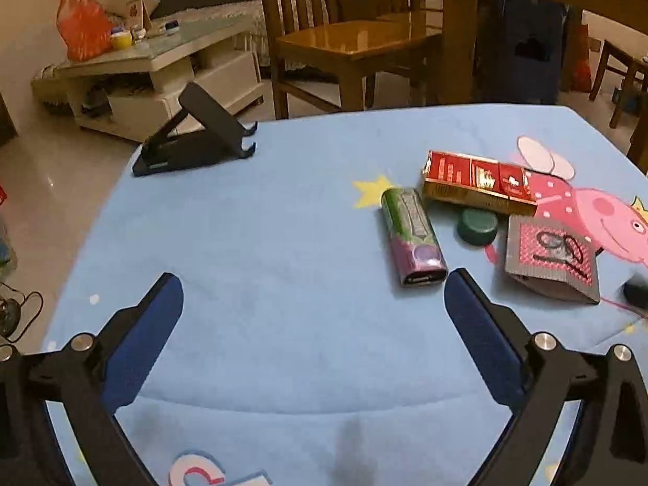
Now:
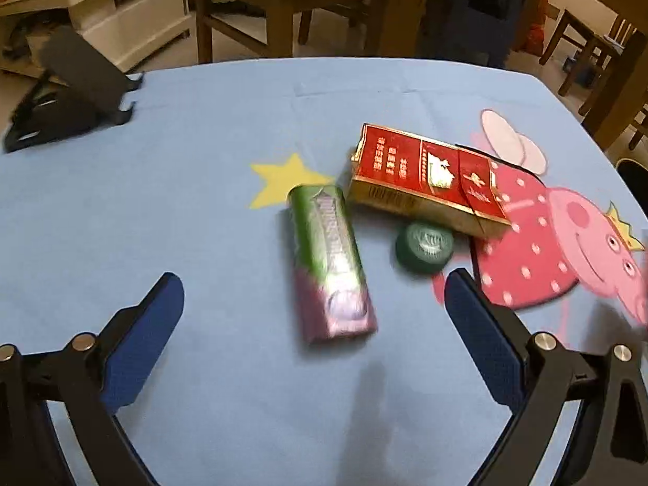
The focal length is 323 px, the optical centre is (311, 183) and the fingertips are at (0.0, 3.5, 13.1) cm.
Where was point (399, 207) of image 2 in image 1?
[456, 198]
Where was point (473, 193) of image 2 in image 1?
[510, 189]
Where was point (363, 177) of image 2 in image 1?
[431, 179]
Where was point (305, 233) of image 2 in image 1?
[396, 214]
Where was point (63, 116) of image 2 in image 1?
[189, 150]
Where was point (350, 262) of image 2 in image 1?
[427, 230]
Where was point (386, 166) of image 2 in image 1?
[447, 176]
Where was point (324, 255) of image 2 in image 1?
[410, 225]
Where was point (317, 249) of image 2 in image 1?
[404, 222]
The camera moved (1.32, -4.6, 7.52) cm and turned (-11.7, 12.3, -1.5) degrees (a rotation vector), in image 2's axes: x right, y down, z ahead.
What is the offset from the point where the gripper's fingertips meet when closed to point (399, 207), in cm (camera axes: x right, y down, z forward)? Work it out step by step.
In image 1: (456, 198)
Lens distortion: small
Corrected for the turn = (456, 198) rotated by (11.7, -12.3, 1.5) degrees = (380, 135)
Disparity in y = 135 - 207 = -72 px
Pixels from centre = 135 - 183 = -48 px
Depth = (focal length · move down - pixels from centre · move ahead) / disparity = (323 · (-4.6) - (-48) · 7.52) / (-72) = (-1485.8 - (-360.96)) / (-72) = -1124.84 / (-72) = 15.6 cm
Right of the camera = (x - centre x) · depth / focal length = (399 - 311) · 15.6 / 323 = 4.3 cm
Down from the camera = (y - centre y) · depth / focal length = (207 - 183) · 15.6 / 323 = 1.2 cm
Offset = (right, down, depth) - fingertips = (4.3, 1.2, 15.6) - (0.0, 3.5, 13.1) = (4.3, -2.3, 2.5) cm
Is that point where the fingertips would close? no
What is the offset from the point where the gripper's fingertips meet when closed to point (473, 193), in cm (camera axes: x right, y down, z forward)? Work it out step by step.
In image 1: (510, 189)
Lens distortion: noticeable, but triangulation still works here
Corrected for the turn = (510, 189) rotated by (11.7, -12.3, 1.5) degrees = (427, 129)
Disparity in y = 129 - 193 = -64 px
Pixels from centre = 129 - 183 = -54 px
Depth = (focal length · move down - pixels from centre · move ahead) / disparity = (323 · (-4.6) - (-54) · 7.52) / (-64) = (-1485.8 - (-406.08)) / (-64) = -1079.72 / (-64) = 16.9 cm
Right of the camera ≈ 9.3 cm
Down from the camera ≈ 0.6 cm
Offset = (right, down, depth) - fingertips = (9.3, 0.6, 16.9) - (0.0, 3.5, 13.1) = (9.3, -2.9, 3.8) cm
Is that point where the fingertips would close? no
